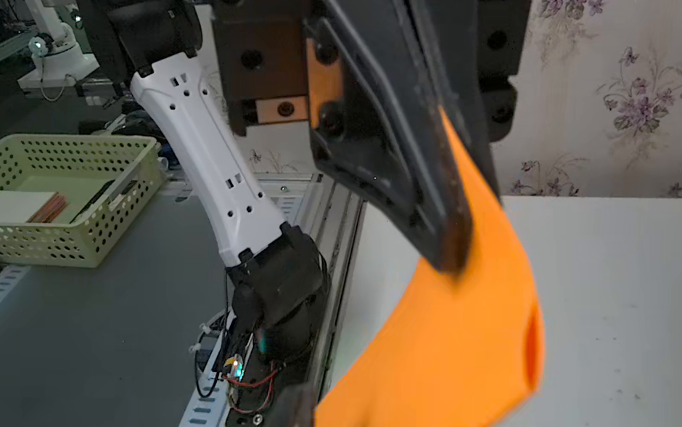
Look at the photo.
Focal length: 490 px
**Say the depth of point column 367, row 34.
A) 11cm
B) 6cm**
A

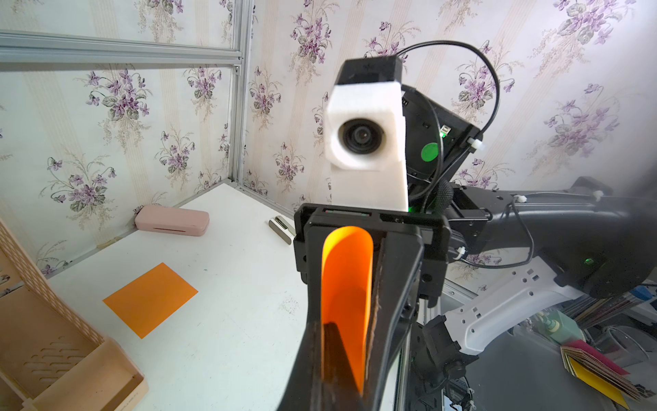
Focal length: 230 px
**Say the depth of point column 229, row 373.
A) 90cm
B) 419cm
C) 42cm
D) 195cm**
C

